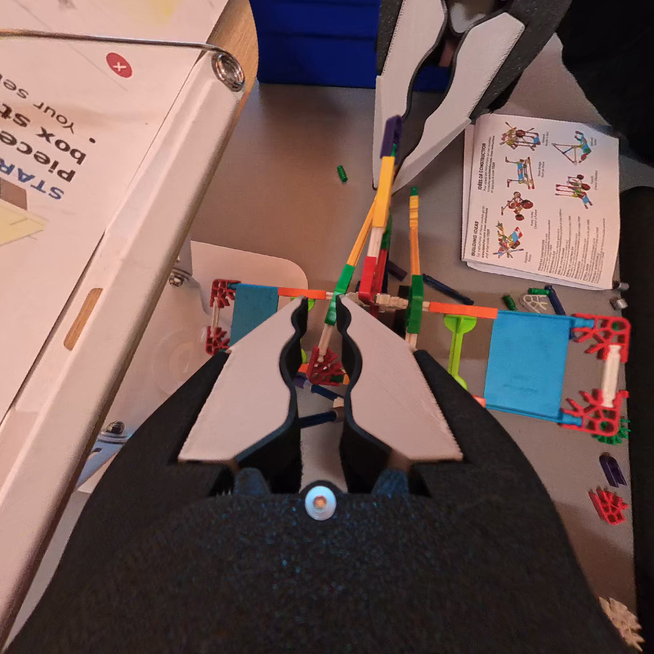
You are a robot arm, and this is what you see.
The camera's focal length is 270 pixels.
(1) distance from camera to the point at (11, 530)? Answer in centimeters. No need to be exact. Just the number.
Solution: 6
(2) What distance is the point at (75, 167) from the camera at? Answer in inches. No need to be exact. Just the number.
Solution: 3
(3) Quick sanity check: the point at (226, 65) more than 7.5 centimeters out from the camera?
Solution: Yes.
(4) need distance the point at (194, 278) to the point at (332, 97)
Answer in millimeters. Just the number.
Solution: 271
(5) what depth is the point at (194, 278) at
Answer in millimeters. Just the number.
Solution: 261
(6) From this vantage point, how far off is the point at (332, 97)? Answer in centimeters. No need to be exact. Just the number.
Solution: 33
